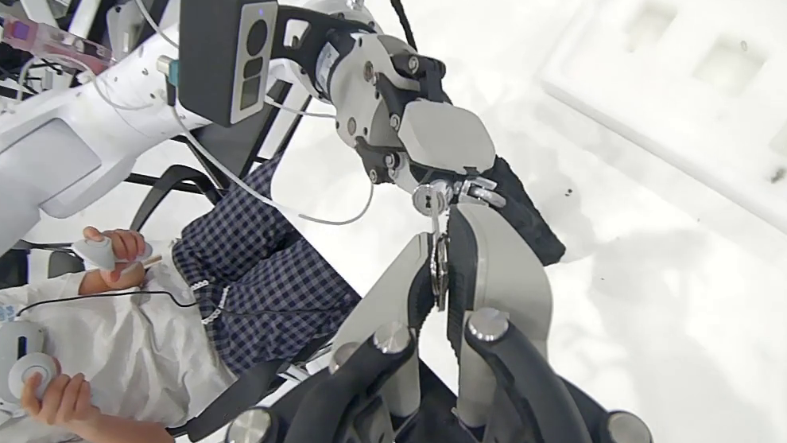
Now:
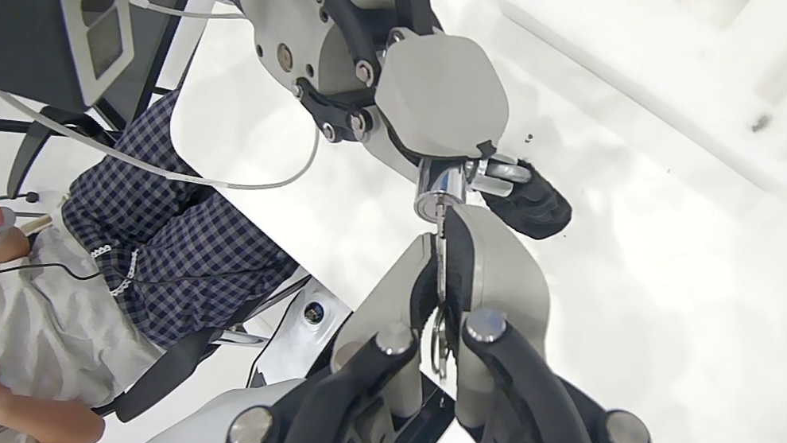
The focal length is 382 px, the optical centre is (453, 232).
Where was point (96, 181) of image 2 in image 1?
[204, 227]
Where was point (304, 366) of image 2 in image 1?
hidden
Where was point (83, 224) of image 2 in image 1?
[188, 262]
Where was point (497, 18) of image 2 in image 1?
[540, 96]
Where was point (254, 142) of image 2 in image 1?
[338, 196]
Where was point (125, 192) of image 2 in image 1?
[226, 237]
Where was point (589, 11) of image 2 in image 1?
[617, 87]
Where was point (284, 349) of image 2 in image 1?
hidden
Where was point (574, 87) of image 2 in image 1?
[608, 149]
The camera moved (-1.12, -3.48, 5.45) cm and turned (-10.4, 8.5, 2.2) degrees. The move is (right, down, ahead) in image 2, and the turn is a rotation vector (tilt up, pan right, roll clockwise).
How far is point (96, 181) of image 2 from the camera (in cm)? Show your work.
Match in image 1: (204, 227)
Lens distortion: too large to triangulate
Estimated depth ≈ 64.3 cm
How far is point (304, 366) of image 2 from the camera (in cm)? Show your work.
Match in image 1: hidden, so can't triangulate
Estimated depth ≈ 84.8 cm
